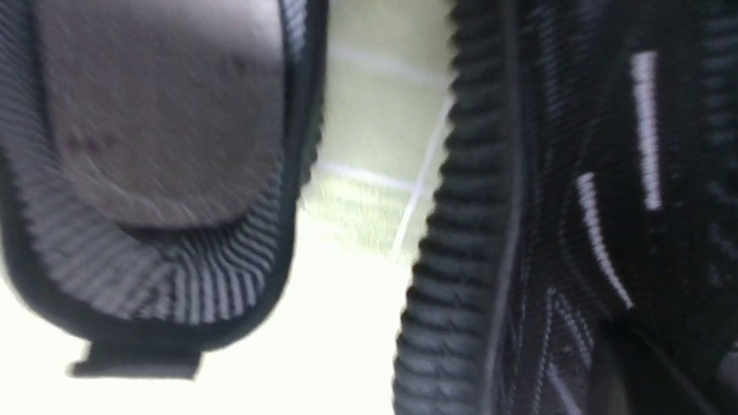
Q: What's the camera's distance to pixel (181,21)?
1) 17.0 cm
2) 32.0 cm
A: 1) 17.0 cm
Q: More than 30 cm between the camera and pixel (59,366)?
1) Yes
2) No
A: 2) No
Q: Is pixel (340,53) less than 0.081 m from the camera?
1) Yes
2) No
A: 2) No
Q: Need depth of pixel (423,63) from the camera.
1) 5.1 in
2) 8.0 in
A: 2) 8.0 in
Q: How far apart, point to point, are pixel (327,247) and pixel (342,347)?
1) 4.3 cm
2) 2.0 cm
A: 1) 4.3 cm
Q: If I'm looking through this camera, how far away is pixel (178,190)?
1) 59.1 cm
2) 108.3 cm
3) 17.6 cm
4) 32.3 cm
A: 3) 17.6 cm
